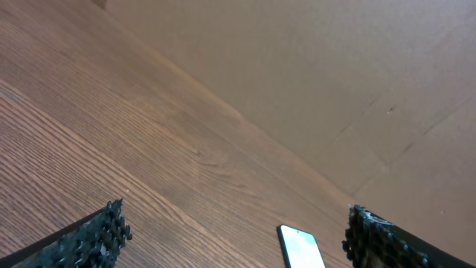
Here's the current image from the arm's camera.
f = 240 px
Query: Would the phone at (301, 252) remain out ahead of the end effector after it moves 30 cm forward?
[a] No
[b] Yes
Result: a
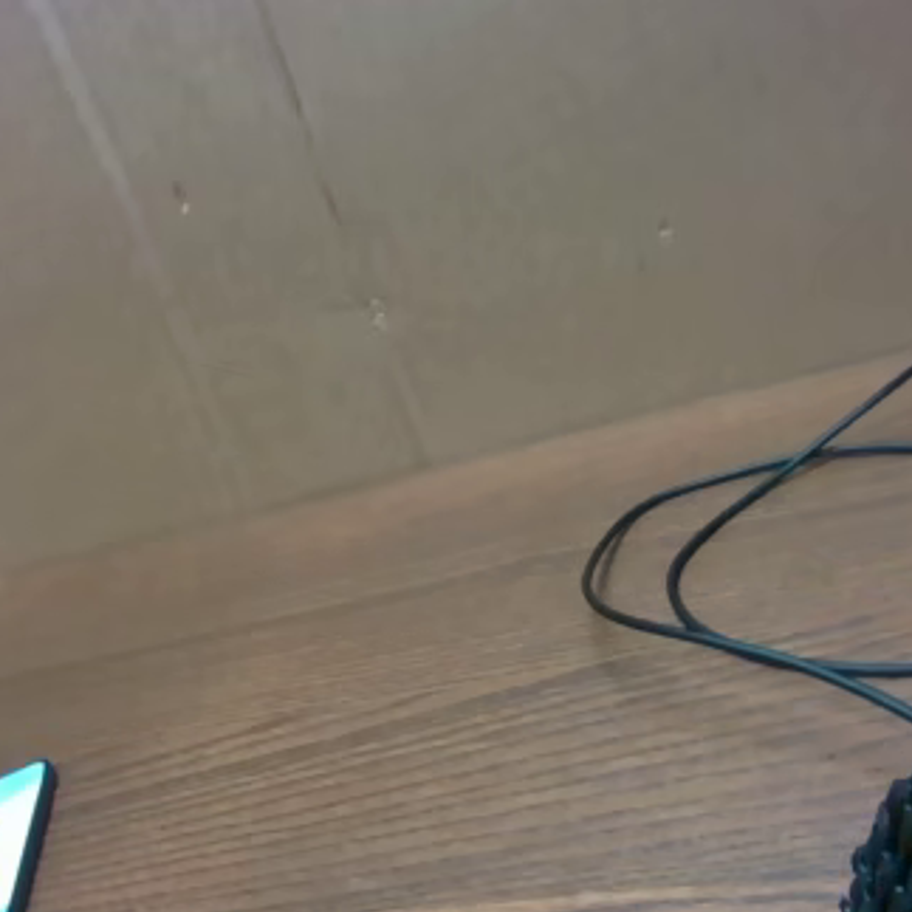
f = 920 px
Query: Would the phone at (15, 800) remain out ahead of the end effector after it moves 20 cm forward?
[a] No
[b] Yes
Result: b
